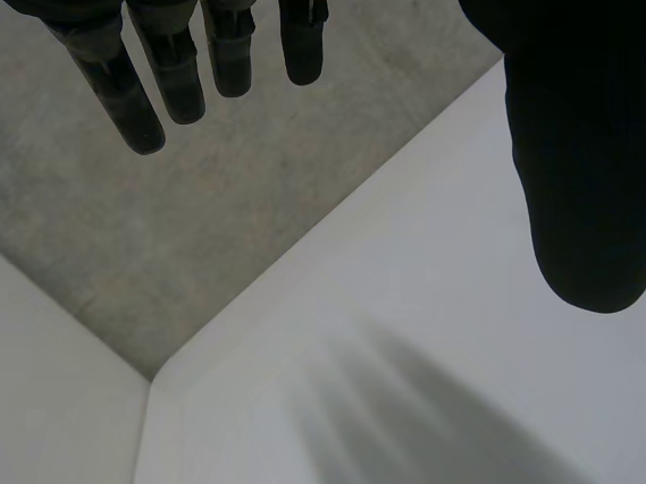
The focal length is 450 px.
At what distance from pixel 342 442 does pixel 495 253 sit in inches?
6.86

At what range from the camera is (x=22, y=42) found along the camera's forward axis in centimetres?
54.1

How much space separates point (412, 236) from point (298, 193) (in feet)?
0.881

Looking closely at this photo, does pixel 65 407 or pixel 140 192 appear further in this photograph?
pixel 140 192

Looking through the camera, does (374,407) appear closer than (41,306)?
Yes

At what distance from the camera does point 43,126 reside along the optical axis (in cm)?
56.2

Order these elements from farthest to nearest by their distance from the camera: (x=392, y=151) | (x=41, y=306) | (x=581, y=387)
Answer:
(x=392, y=151), (x=41, y=306), (x=581, y=387)

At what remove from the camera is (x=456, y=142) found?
0.548 m

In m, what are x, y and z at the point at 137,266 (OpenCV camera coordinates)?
(-0.261, 0.035, 0.623)

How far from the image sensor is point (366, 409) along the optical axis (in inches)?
11.85

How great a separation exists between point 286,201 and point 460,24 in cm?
38.7

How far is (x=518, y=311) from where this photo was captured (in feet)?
0.900

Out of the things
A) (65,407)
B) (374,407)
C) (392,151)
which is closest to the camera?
(374,407)

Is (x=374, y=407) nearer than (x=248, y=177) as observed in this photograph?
Yes

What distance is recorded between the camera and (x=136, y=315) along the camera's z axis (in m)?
0.633

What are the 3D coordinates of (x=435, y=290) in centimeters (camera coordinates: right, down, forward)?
(8.7, 3.8, 34.8)

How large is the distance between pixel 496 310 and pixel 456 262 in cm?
7.3

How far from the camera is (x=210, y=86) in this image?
608 millimetres

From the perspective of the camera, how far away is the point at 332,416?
32.0 cm

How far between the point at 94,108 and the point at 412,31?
466 mm

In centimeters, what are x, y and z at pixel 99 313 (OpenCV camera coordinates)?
(-31.5, 10.1, 61.8)

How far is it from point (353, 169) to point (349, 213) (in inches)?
3.87

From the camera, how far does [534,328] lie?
0.845 feet
